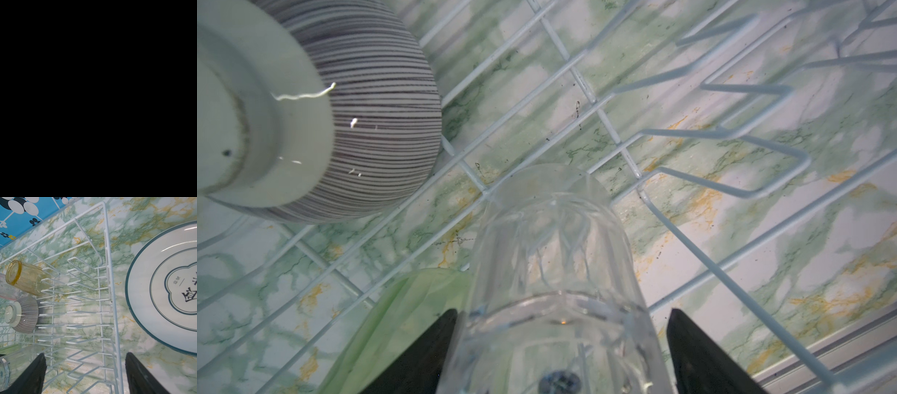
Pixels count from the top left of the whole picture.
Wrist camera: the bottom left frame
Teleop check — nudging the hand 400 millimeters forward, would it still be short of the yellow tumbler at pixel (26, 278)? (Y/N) N
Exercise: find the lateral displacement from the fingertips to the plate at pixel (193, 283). Maybe 16.2 centimeters to the right.
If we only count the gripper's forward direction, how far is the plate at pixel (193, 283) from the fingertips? 9.2 centimeters forward.
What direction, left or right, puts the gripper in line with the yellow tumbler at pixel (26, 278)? That's left.
